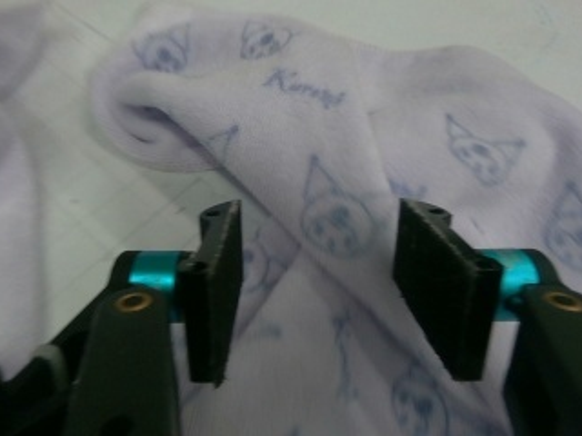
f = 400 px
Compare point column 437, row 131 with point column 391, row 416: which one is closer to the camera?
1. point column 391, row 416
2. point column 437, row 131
1.
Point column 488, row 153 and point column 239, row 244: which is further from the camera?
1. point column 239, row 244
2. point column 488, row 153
2.
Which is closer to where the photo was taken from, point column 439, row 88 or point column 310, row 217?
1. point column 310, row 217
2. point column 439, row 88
1.
